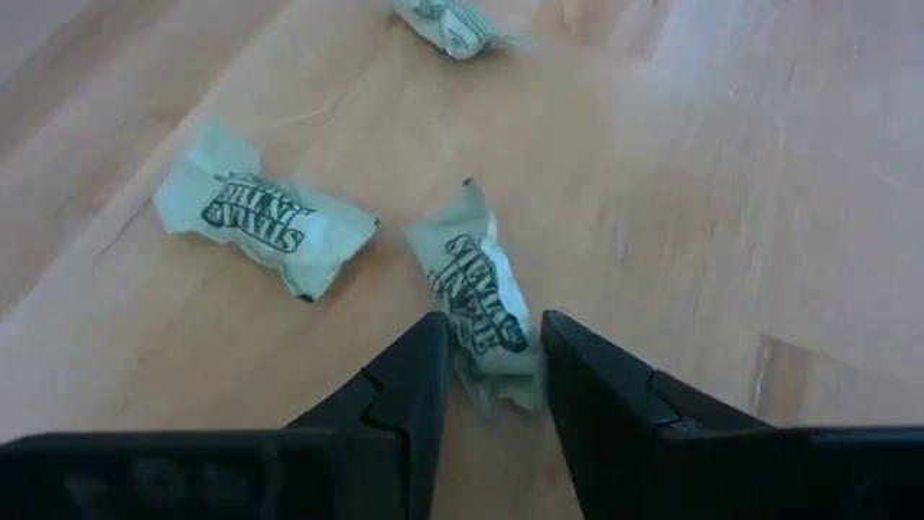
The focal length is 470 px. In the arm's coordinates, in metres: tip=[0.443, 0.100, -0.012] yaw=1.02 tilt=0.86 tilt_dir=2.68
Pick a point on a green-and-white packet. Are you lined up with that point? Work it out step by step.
Green-and-white packet: at (296, 230)
Going straight down, the gripper lands at: (504, 338)
Gap right in the picture ≈ -0.050 m
Gap up in the picture ≈ 0.026 m
Picture right, in the arm's axes = (cos(yaw), sin(yaw)) = (cos(1.02), sin(1.02)) = (0.523, 0.852)
Picture up, in the arm's axes = (-sin(yaw), cos(yaw)) = (-0.852, 0.523)
Move = gap right · picture right + gap up · picture up = -0.050 · (0.523, 0.852) + 0.026 · (-0.852, 0.523) = (-0.048, -0.029) m
Target = tip + move = (0.443, 0.100) + (-0.048, -0.029) = (0.395, 0.071) m
Length of the move = √((-0.048)² + (-0.029)²) = 0.056 m
Lined up (within 0.02 m)? 0.056 ≥ 0.02, so no
